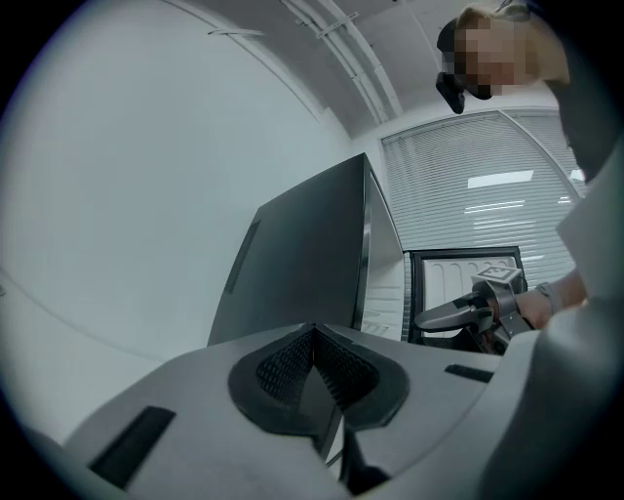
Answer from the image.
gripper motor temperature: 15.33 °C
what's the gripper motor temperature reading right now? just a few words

it's 15.33 °c

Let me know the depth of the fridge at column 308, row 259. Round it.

approx. 8 inches

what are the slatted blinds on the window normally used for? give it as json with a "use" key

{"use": "blocking light and giving privacy"}

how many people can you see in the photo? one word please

one

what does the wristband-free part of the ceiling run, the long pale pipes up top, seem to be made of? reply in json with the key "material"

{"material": "metal or plastic"}

